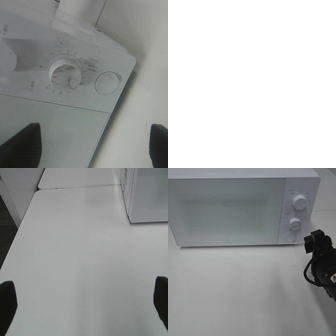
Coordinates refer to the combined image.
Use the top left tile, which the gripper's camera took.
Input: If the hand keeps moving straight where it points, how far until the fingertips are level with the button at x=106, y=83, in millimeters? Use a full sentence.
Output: Along the gripper's pointing direction, the button at x=106, y=83 lies ahead of the fingertips by 154 millimeters.
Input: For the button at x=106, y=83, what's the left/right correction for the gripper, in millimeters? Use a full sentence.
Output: The left-right offset of the button at x=106, y=83 with respect to the end effector is 18 millimeters right.
